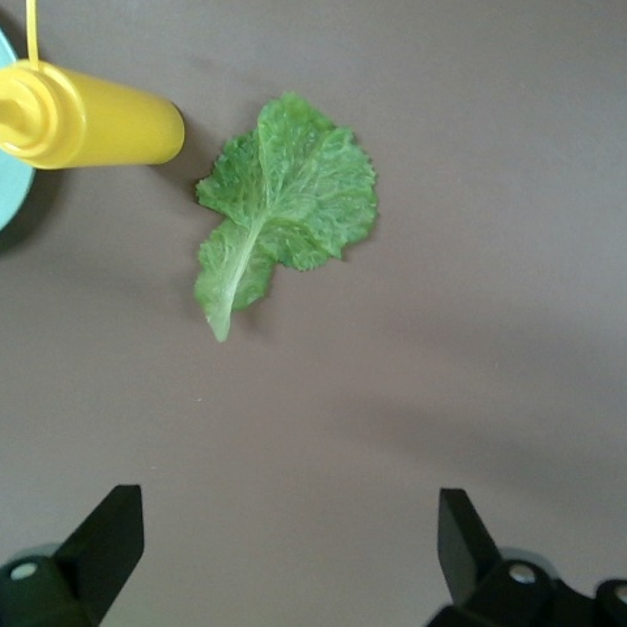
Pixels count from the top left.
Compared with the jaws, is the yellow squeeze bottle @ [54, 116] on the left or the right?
Left for the yellow squeeze bottle @ [54, 116].

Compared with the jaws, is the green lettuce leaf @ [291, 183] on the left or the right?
Left for the green lettuce leaf @ [291, 183].

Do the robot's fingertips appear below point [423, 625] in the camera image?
No.

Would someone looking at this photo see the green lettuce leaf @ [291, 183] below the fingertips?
No.

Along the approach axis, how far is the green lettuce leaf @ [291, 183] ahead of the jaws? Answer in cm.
The green lettuce leaf @ [291, 183]: 20.3cm.

